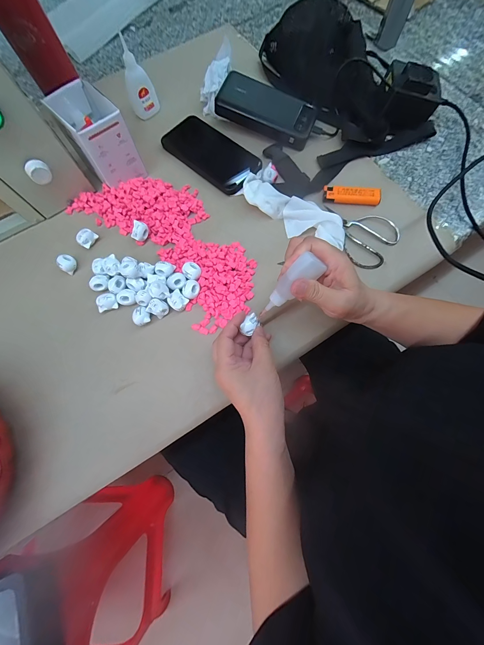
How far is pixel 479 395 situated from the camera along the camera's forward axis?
31.5cm

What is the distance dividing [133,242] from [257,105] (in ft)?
0.963

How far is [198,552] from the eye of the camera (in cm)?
94.4

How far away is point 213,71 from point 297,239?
365 mm

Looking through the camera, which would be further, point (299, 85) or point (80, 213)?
point (299, 85)

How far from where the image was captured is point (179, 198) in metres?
0.390

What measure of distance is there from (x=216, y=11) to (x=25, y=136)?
53.0cm

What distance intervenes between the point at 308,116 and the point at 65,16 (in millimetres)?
615

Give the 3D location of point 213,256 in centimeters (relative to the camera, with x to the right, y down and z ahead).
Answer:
(-4.0, -9.2, 35.9)

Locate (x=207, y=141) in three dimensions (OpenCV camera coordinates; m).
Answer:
(-0.056, -0.295, 0.421)

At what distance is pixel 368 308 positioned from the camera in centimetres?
28.3

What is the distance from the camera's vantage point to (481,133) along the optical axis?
42.6 centimetres

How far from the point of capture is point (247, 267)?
36.1 centimetres

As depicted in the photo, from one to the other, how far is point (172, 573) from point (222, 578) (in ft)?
0.590

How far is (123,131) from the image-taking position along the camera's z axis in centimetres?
34.4

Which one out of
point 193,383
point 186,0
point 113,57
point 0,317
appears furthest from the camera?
point 186,0

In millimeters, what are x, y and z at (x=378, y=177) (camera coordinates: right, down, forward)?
(212, -226, 402)

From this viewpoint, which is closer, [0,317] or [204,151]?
[0,317]

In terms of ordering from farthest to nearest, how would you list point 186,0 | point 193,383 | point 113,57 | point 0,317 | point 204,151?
1. point 186,0
2. point 113,57
3. point 204,151
4. point 0,317
5. point 193,383

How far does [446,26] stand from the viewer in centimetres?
51.4

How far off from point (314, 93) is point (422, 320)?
0.419 metres

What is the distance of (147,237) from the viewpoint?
0.377 m

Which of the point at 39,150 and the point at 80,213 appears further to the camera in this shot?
the point at 80,213
